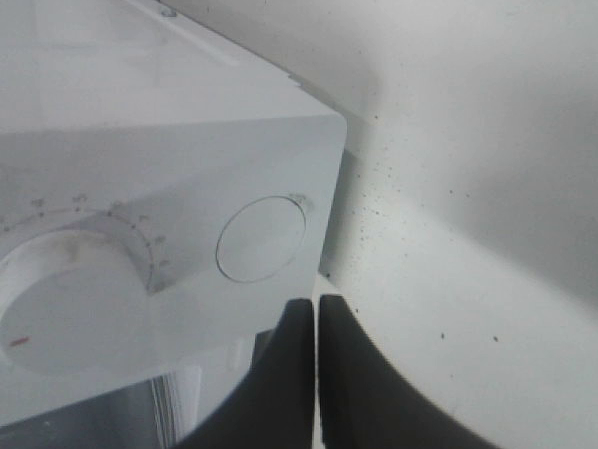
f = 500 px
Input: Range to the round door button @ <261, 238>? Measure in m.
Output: 0.167
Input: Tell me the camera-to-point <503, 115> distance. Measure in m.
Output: 0.136
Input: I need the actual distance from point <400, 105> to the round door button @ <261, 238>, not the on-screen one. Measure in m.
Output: 0.064
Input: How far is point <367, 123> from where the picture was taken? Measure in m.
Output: 0.180
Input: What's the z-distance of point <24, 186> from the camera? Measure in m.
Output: 0.118
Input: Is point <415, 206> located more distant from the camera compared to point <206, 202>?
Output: Yep
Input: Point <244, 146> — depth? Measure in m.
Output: 0.148
